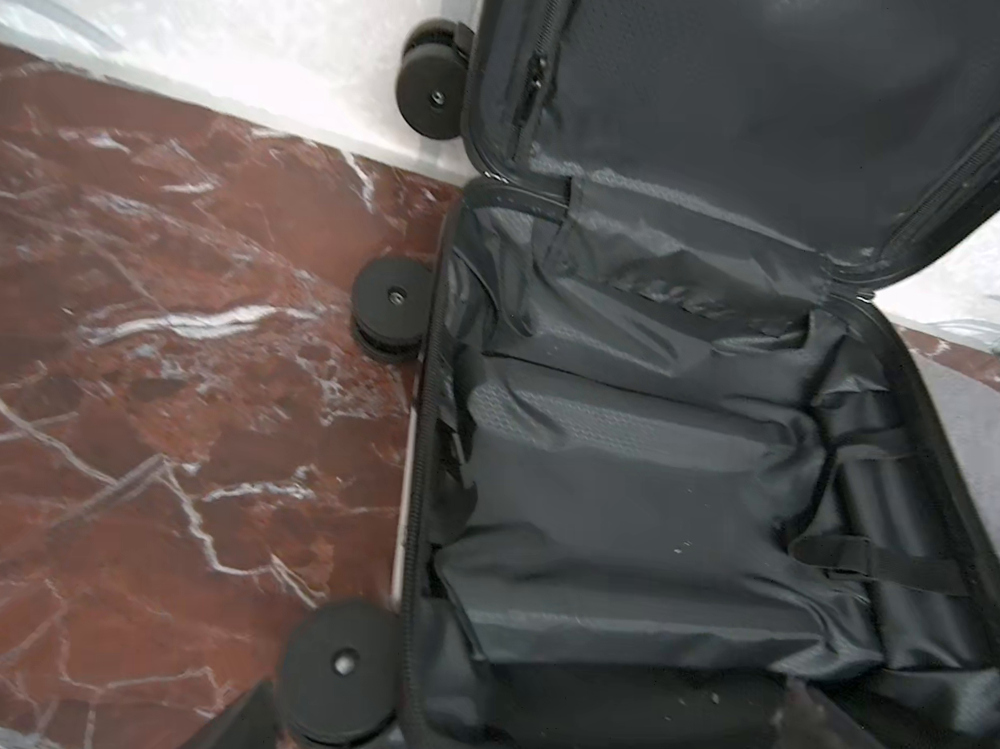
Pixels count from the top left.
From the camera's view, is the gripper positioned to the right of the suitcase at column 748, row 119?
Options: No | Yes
No
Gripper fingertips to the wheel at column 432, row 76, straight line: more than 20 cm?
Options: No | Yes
Yes
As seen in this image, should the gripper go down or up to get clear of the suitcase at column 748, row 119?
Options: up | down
down
